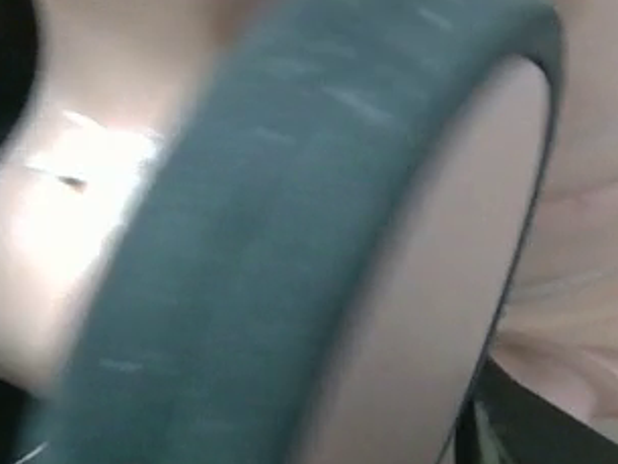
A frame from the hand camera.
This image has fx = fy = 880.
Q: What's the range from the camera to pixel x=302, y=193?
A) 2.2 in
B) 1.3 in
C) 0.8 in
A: A) 2.2 in
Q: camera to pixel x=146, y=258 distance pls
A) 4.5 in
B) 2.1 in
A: B) 2.1 in
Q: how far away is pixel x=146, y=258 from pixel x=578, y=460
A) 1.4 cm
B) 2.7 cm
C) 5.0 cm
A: C) 5.0 cm
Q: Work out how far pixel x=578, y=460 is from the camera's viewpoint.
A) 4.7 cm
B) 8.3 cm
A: B) 8.3 cm
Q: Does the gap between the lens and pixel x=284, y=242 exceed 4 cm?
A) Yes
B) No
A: A) Yes
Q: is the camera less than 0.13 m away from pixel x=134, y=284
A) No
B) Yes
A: B) Yes
